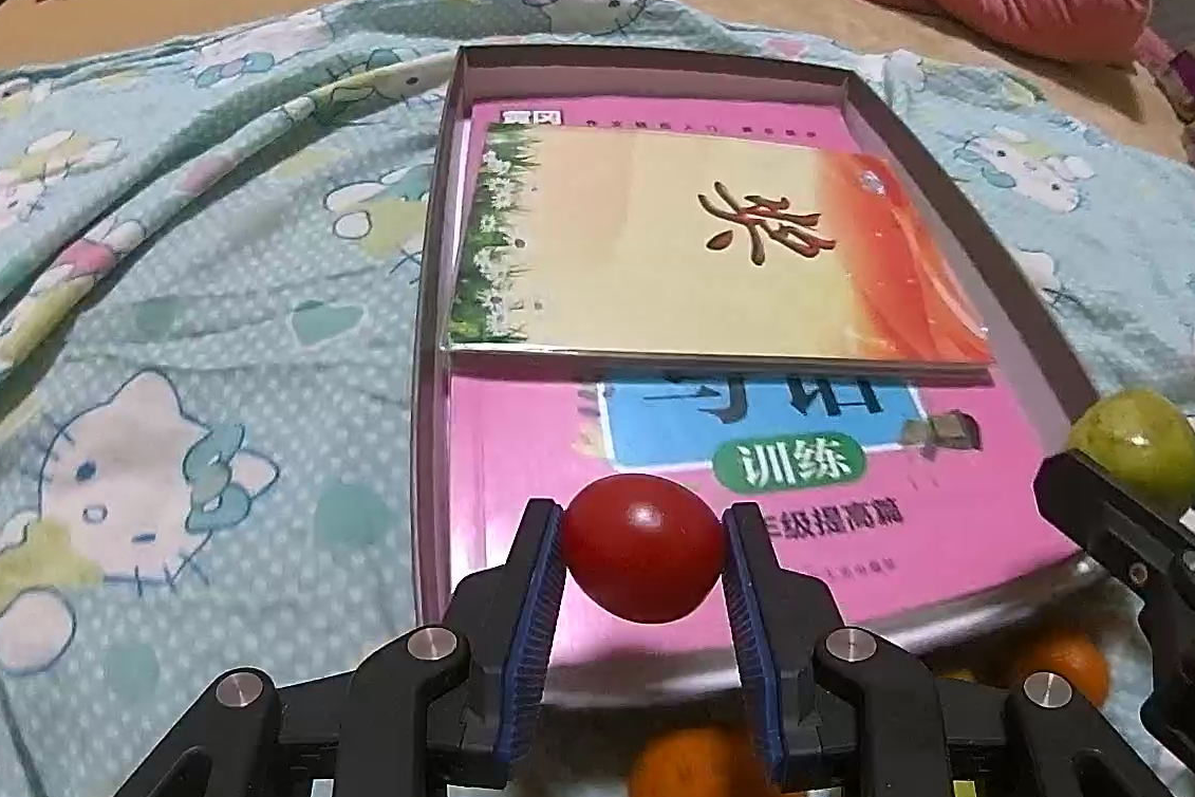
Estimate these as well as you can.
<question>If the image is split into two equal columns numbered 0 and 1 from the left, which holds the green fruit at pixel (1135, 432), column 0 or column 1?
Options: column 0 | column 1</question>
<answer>column 1</answer>
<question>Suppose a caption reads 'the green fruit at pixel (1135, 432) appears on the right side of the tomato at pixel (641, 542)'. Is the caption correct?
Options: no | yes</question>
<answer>yes</answer>
